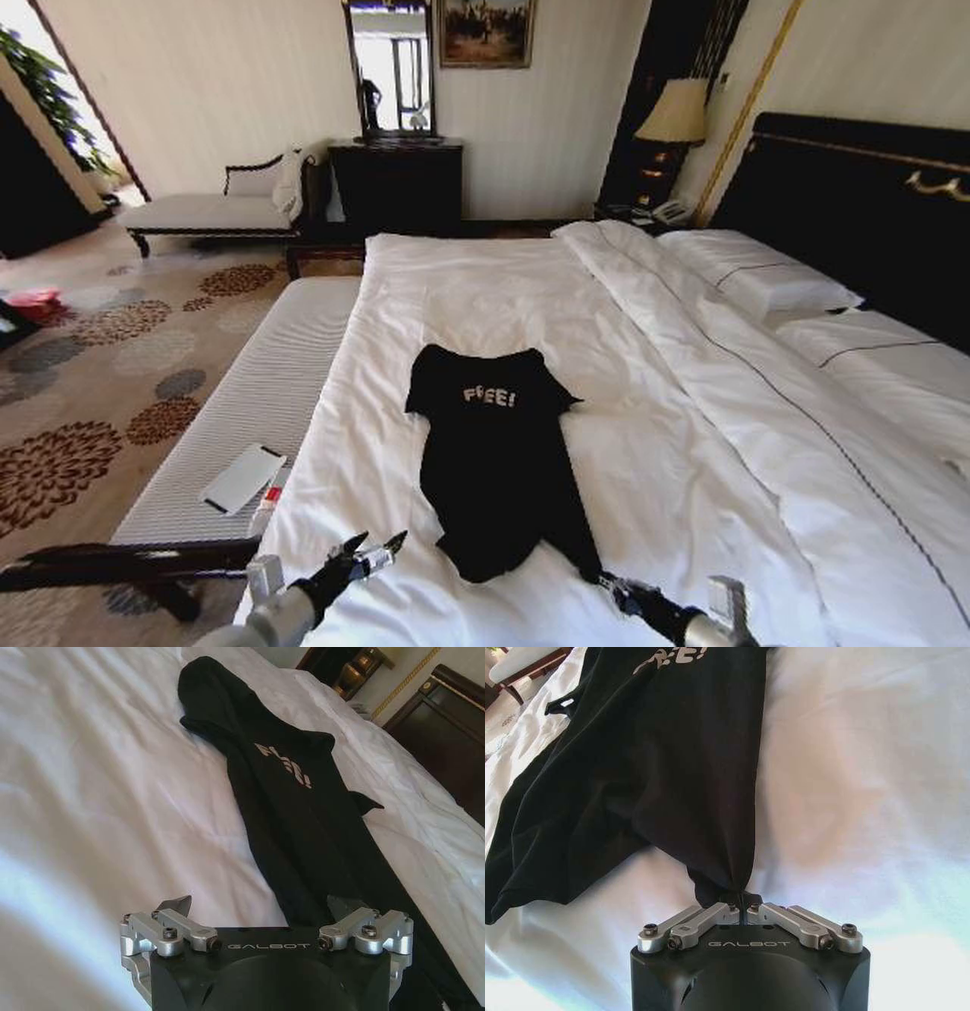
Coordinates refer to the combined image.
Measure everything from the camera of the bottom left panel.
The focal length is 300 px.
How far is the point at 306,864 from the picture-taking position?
1.117ft

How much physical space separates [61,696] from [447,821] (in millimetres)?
1054

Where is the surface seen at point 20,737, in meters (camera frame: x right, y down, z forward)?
(-0.193, -0.083, 0.257)

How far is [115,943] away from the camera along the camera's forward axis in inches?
7.62

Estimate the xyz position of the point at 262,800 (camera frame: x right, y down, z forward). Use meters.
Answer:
(0.024, -0.043, 0.390)

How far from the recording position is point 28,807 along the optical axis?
220mm

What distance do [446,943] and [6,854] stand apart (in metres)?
0.62

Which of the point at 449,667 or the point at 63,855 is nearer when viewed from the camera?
the point at 63,855

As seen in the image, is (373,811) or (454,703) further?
(454,703)

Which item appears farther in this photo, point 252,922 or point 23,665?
point 23,665

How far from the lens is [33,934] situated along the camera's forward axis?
17.3 cm

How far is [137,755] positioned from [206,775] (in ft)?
0.28

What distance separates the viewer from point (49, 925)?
18.0 centimetres

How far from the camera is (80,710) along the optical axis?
1.079ft

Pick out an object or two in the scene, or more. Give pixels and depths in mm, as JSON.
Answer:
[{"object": "T-shirt", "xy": [303, 806], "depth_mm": 412}]

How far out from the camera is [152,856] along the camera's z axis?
0.840 ft

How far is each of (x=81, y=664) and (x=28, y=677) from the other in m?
0.11

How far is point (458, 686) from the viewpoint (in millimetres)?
1893
